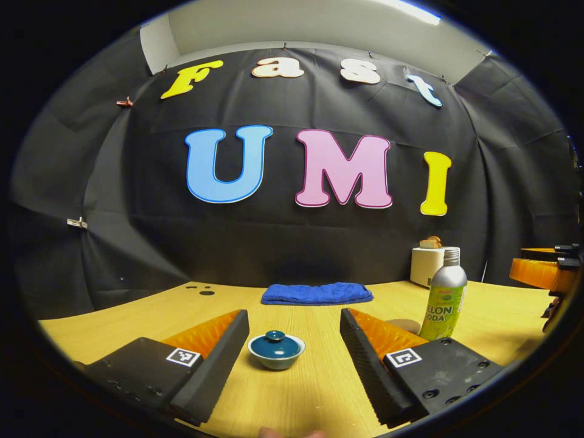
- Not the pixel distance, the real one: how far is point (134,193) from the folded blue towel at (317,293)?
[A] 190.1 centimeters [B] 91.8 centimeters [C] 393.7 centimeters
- [B] 91.8 centimeters
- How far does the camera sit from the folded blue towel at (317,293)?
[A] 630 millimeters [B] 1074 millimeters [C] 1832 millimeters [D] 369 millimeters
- [A] 630 millimeters
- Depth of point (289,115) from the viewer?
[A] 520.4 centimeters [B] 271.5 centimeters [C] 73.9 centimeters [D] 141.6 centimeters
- [C] 73.9 centimeters
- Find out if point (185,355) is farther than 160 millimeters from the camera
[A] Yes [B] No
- [B] No
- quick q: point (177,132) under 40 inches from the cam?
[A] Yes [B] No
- [A] Yes
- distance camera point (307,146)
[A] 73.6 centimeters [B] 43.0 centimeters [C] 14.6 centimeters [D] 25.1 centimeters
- [A] 73.6 centimeters
